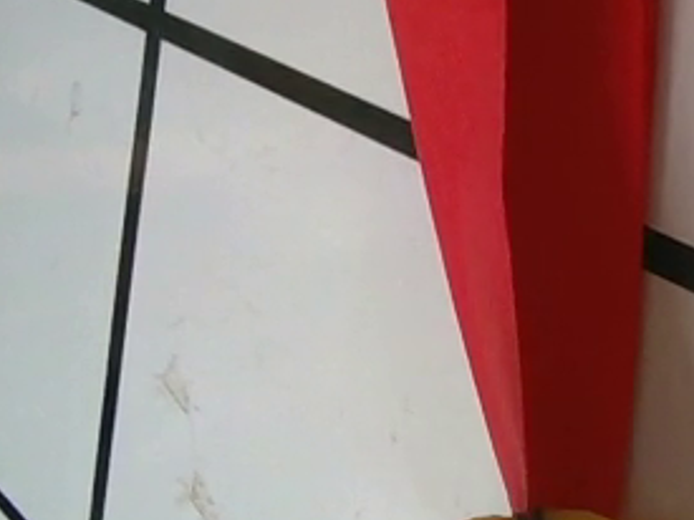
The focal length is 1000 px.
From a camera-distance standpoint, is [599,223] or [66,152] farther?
[66,152]

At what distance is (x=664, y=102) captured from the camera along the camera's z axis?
8.8 cm

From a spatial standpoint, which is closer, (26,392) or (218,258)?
(218,258)

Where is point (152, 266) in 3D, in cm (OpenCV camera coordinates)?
(-2.8, 0.1, 15.5)

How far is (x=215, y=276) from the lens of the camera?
14.3cm

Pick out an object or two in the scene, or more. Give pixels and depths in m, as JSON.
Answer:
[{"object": "red paper", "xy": [551, 92], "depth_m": 0.089}]

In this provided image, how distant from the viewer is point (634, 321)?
0.091 meters

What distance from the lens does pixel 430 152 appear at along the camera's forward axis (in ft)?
0.330

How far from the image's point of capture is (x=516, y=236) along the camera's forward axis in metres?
0.091

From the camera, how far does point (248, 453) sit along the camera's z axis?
0.471ft

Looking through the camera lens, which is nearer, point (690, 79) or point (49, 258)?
point (690, 79)

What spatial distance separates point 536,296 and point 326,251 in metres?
0.040

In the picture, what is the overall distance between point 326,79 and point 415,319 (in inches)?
1.21

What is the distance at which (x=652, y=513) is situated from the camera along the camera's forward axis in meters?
0.095

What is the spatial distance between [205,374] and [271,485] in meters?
0.019

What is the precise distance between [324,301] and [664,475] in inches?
1.96

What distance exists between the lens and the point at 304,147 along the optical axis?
12.6cm

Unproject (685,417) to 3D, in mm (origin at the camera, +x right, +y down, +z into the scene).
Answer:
(32, 15, 91)
